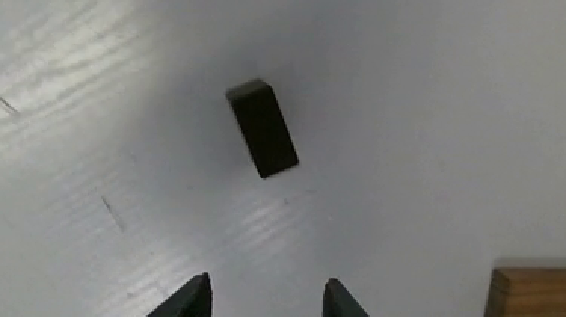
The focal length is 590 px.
When swapping the dark wooden block near [254, 101] and the brown block near [536, 304], which object travels toward the right of the frame: the brown block near [536, 304] or the dark wooden block near [254, 101]?
the dark wooden block
If a laser pointer held at the brown block near [536, 304] put its dot on the dark wooden block near [254, 101], in which direction across the image was it shining, left or right?
left
